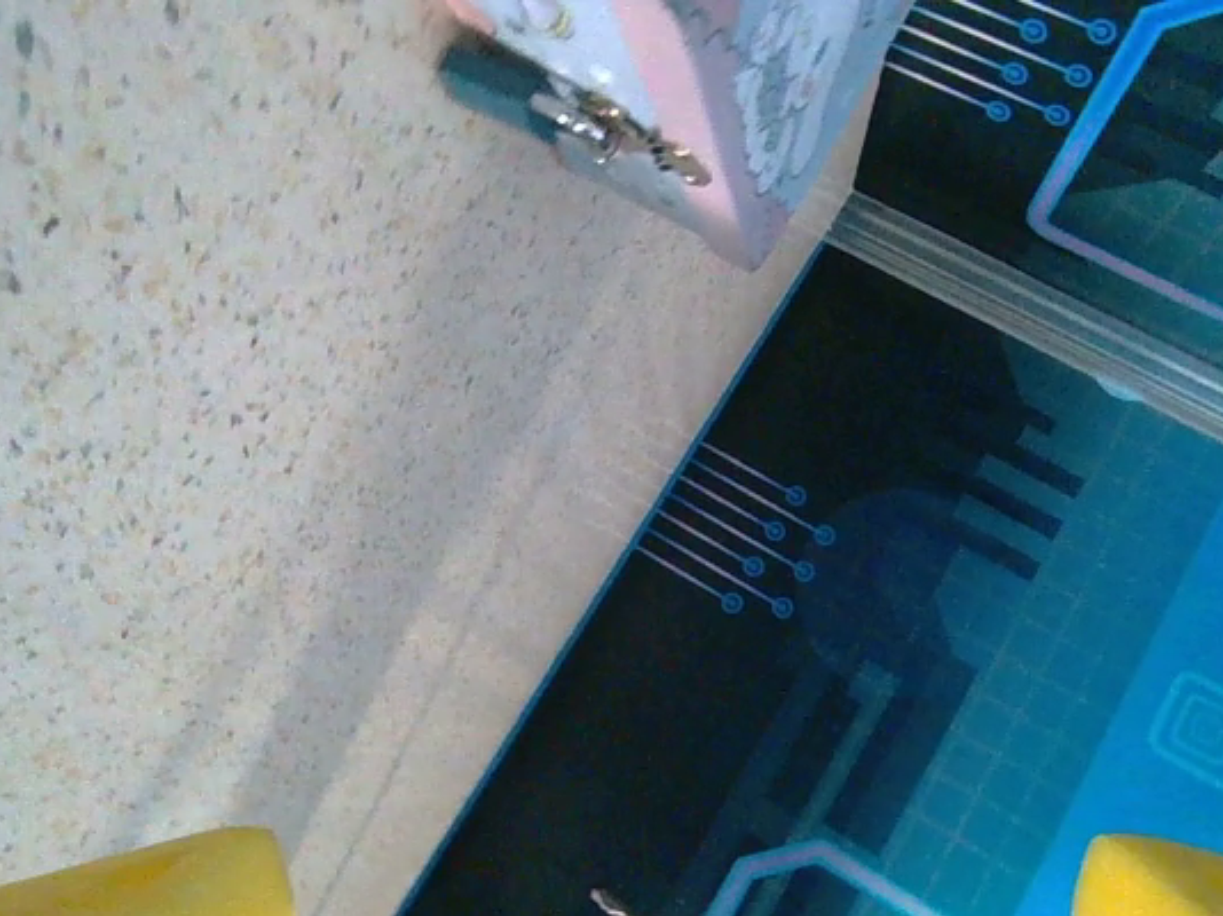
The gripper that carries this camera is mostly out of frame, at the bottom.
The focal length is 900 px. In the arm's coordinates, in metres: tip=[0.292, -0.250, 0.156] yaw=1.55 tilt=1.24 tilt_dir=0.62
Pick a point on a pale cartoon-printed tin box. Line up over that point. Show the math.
Pale cartoon-printed tin box: pixel (704, 108)
Spot straight below the gripper: left of the picture
Error right in the picture ≈ 0.123 m
Error up in the picture ≈ -0.053 m
Picture right, in the arm's axes = (cos(yaw), sin(yaw)) = (cos(1.55), sin(1.55)) = (0.021, 1.000)
Picture up, in the arm's axes = (-sin(yaw), cos(yaw)) = (-1.000, 0.021)
Move = error right * picture right + error up * picture up = 0.123 * (0.021, 1.000) + (-0.053) * (-1.000, 0.021) = (0.056, 0.122) m
New position = tip + move = (0.292, -0.250) + (0.056, 0.122) = (0.348, -0.128) m
Length of the move = sqrt(0.056^2 + 0.122^2) = 0.134 m
Lined up before moving (within 0.02 m)? 0.134 >= 0.02, so no
